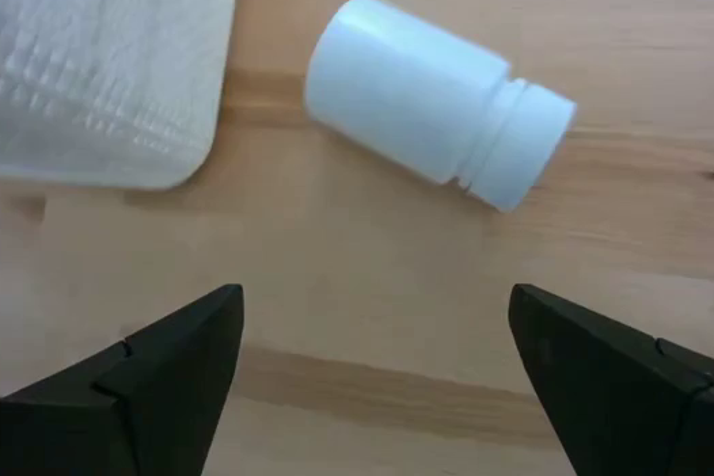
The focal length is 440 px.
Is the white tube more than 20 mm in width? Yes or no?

yes

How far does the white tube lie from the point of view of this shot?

123 mm

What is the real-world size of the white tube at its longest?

72 mm

